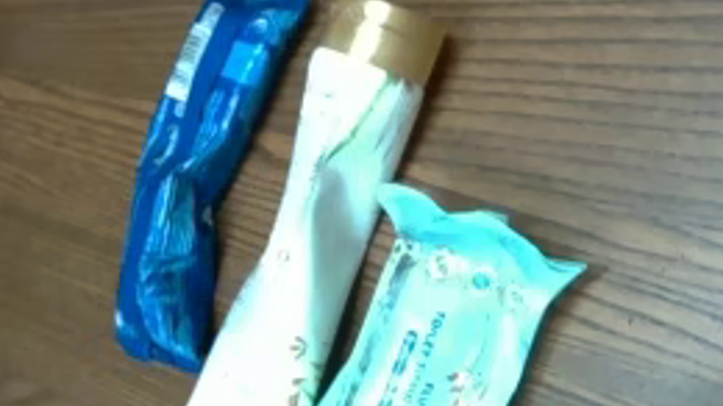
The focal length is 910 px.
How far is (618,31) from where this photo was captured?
1.170 feet

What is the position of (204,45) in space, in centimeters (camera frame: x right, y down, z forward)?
(-7.2, -7.2, 42.2)

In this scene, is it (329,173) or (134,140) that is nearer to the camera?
(329,173)

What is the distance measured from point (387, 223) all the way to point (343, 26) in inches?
3.30

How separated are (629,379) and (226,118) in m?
0.208

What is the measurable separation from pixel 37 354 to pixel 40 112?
13.6cm

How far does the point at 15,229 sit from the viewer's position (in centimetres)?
51.7

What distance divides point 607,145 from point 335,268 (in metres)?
0.119

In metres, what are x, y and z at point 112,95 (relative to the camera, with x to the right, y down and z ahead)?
(-0.133, -0.057, 0.490)

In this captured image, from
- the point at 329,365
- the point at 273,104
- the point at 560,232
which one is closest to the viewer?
the point at 560,232

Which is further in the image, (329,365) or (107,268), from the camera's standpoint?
(107,268)

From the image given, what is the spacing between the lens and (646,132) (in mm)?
346

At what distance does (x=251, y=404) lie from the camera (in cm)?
39.2

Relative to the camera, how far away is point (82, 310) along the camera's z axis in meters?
0.485

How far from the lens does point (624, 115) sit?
0.351 metres

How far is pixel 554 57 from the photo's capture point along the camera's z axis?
1.209 ft

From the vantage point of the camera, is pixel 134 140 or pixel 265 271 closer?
pixel 265 271

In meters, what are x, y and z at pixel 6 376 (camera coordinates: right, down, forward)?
(-0.201, 0.099, 0.509)

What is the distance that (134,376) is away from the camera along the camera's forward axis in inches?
18.19

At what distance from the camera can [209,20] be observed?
1.394 feet

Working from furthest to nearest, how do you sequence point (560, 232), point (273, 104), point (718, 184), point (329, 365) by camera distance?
point (273, 104) > point (329, 365) > point (560, 232) > point (718, 184)

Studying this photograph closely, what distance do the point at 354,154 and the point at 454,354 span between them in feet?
0.292

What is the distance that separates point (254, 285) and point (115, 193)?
131 millimetres
